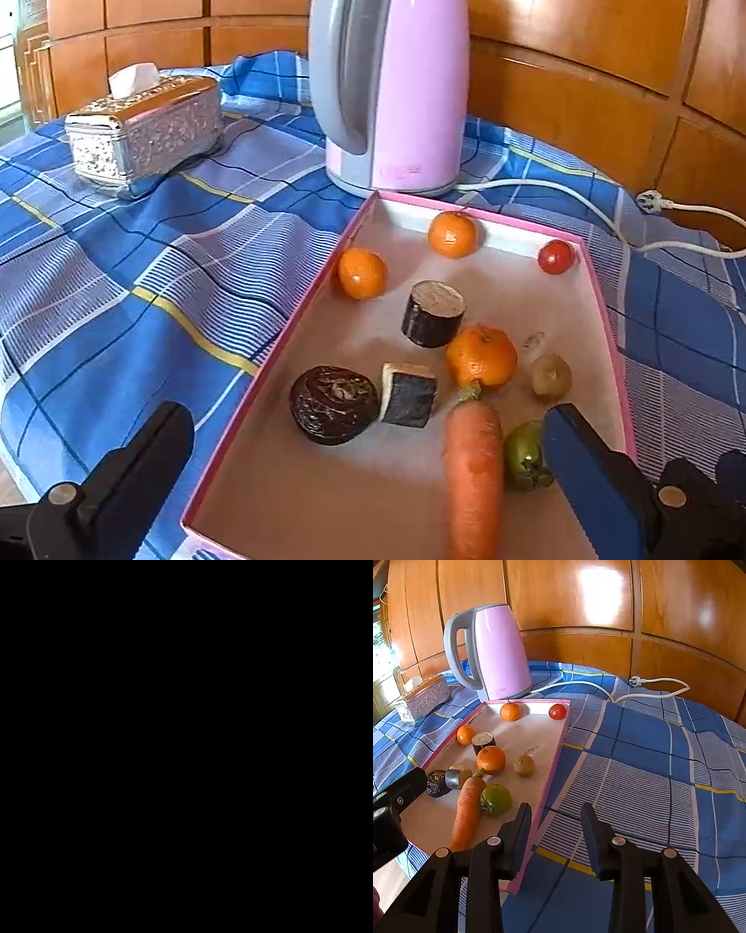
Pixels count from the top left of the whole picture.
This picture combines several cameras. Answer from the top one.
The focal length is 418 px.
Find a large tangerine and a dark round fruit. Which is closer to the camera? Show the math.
Large tangerine: at (481, 356), depth ~ 21.1 cm
Dark round fruit: at (333, 404), depth ~ 18.8 cm
Compare the depths: 18.8 < 21.1
Closer to the camera: dark round fruit
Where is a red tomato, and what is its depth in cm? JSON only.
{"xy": [555, 257], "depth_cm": 31.5}
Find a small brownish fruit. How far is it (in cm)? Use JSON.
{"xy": [550, 375], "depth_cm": 21.6}
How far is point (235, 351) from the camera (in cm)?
23.7
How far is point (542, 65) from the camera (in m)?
0.457
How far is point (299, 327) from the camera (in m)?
0.233
